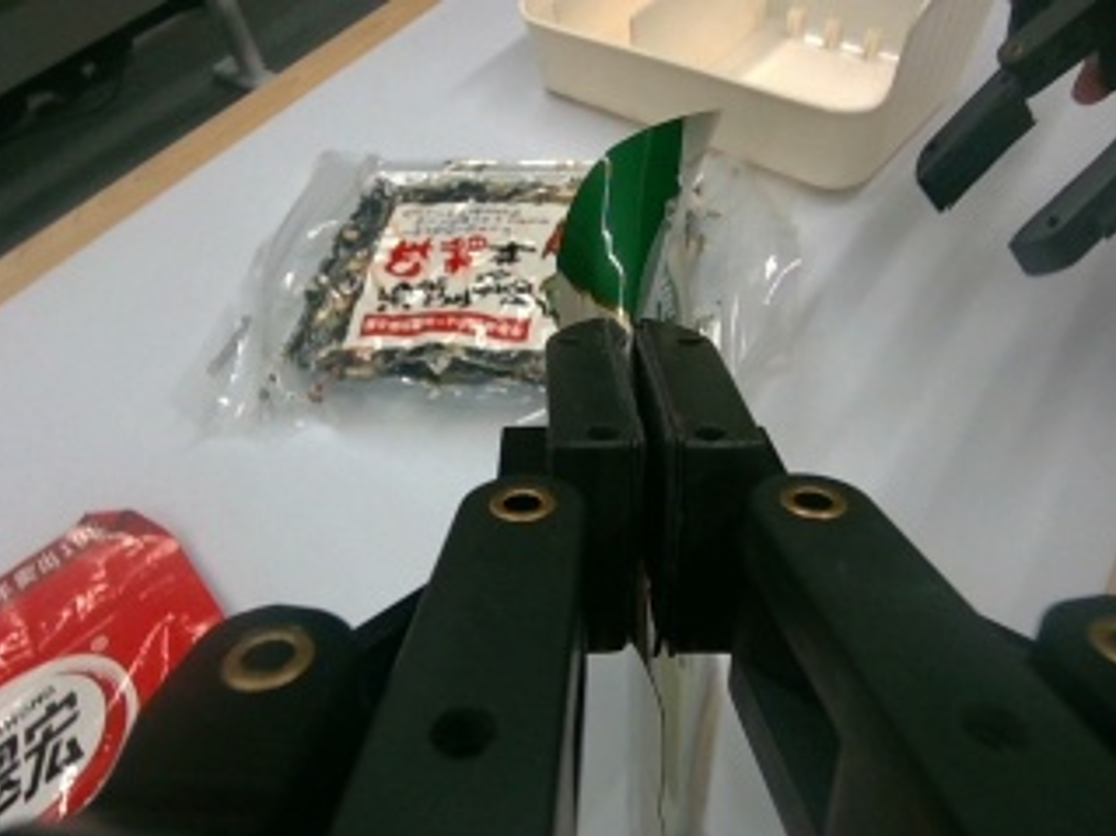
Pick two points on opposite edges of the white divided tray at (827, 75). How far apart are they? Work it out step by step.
Physical span ≈ 21.2 cm
Opposite edges: (558, 94), (949, 94)
Span in pixels = 949 - 558 = 391 px
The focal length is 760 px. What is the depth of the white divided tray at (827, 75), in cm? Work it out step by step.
Depth = focal length * physical span / span in pixels = 760 * 21.2 / 391 = 41.2 cm
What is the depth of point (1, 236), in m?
1.537
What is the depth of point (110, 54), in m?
1.843
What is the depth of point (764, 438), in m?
0.086
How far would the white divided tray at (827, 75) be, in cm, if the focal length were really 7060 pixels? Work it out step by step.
Depth = focal length * physical span / span in pixels = 7060 * 21.2 / 391 = 382.8 cm
